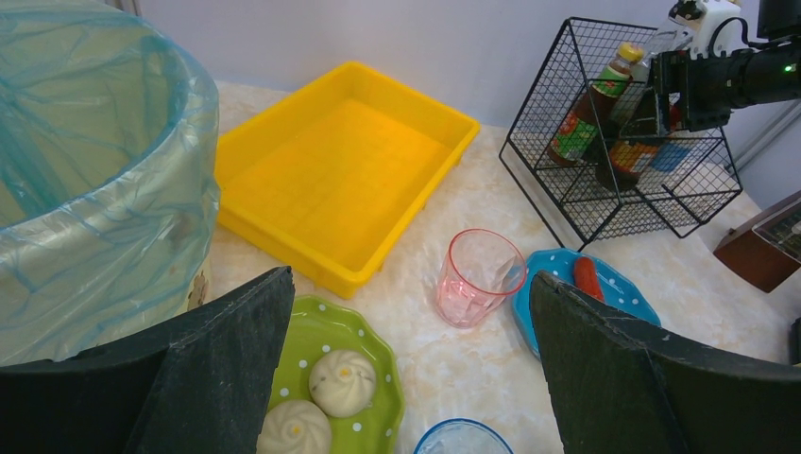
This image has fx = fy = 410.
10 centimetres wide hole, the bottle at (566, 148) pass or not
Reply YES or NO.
YES.
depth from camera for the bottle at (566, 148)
63.8 centimetres.
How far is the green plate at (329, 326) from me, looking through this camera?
41.2 centimetres.
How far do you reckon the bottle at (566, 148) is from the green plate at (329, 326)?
45.7 centimetres.
